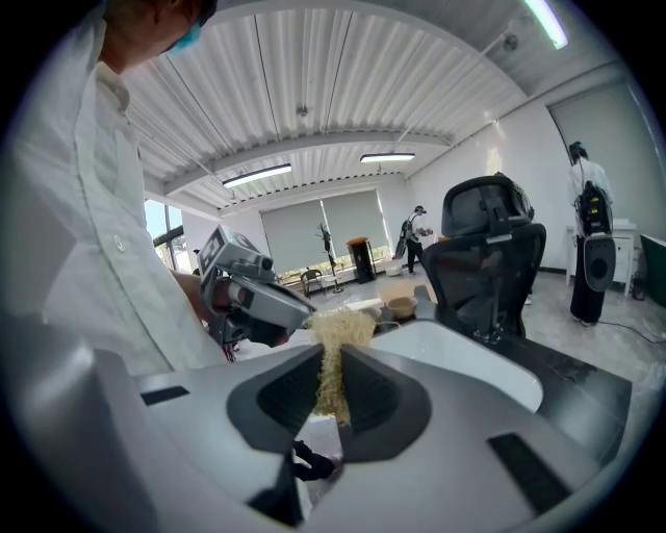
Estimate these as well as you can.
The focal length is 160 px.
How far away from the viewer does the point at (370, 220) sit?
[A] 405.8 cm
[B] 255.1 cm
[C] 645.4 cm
[A] 405.8 cm
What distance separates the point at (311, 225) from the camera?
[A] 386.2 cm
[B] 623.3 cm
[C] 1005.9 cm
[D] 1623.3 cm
[A] 386.2 cm
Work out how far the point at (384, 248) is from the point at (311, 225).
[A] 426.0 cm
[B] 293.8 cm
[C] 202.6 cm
[C] 202.6 cm
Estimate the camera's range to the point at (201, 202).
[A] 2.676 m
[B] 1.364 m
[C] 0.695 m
[A] 2.676 m
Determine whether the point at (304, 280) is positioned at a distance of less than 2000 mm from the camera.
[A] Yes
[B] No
[B] No
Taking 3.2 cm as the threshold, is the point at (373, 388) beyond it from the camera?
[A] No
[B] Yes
[B] Yes
